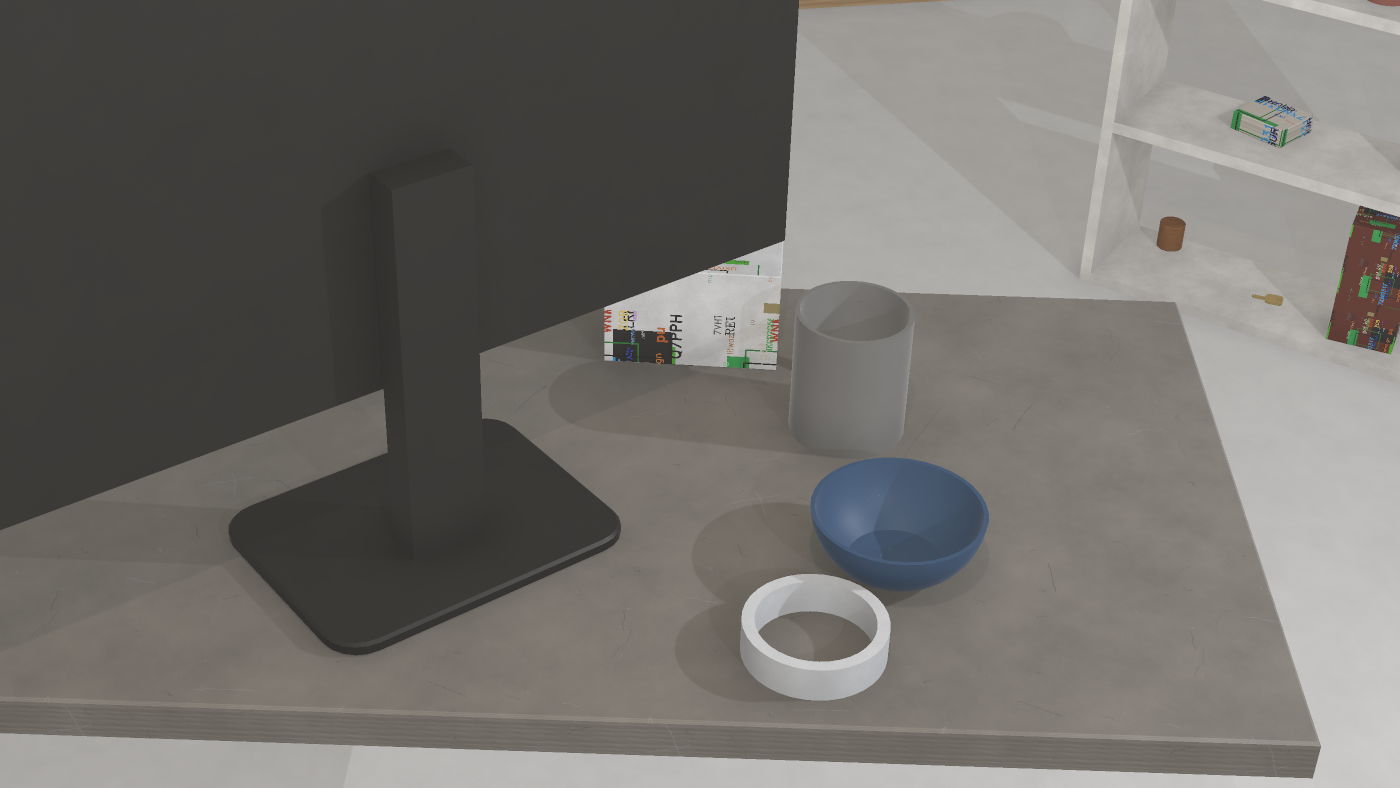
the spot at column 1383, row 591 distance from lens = 2.44 m
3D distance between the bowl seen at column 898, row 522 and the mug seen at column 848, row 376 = 0.11 m
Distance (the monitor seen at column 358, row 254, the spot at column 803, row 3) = 2.64 m
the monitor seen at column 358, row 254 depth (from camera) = 1.24 m
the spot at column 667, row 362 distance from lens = 1.57 m
